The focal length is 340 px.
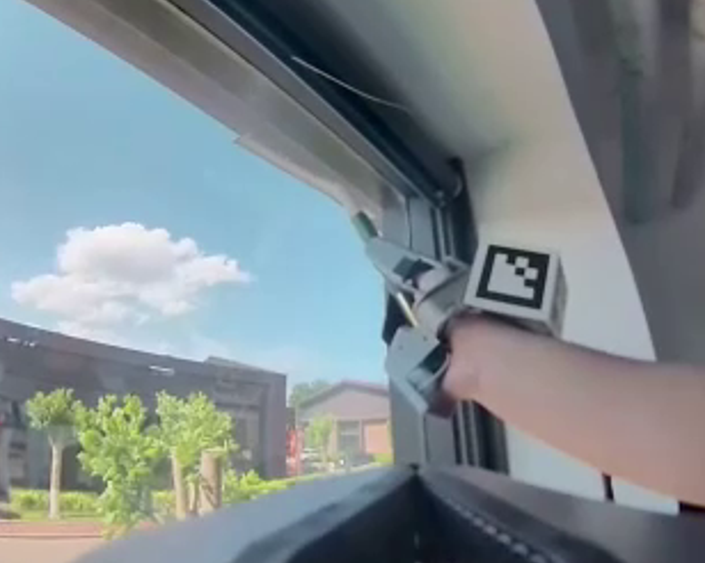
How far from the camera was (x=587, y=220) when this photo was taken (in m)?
0.510

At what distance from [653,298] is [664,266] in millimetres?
176

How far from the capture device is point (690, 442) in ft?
0.444

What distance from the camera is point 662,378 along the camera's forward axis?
0.162 m

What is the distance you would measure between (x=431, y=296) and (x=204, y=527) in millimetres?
234

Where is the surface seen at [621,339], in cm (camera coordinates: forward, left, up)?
(42.8, -40.7, -8.8)

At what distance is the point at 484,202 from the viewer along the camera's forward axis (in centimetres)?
65.4

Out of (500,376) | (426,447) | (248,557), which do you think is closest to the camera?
(248,557)

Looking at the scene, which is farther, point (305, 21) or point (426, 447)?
point (426, 447)

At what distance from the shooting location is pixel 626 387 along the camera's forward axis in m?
0.175

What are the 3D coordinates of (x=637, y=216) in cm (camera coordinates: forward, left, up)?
(114.6, -117.5, 28.9)

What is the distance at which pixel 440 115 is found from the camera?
0.609m

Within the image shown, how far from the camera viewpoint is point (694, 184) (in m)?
0.906

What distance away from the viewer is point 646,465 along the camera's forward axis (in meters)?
0.155

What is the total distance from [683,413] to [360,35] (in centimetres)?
59.2

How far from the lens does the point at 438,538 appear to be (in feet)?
0.272

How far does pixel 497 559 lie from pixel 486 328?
0.201m

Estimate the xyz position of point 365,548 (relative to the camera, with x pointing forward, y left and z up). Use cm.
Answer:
(7.3, -0.1, -6.7)

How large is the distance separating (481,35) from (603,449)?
0.567m

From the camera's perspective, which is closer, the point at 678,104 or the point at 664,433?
the point at 664,433

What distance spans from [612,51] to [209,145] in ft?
2.811

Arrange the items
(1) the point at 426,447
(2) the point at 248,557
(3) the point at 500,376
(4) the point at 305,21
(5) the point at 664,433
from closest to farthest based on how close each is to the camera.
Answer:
(2) the point at 248,557 < (5) the point at 664,433 < (3) the point at 500,376 < (4) the point at 305,21 < (1) the point at 426,447

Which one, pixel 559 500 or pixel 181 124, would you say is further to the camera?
pixel 181 124
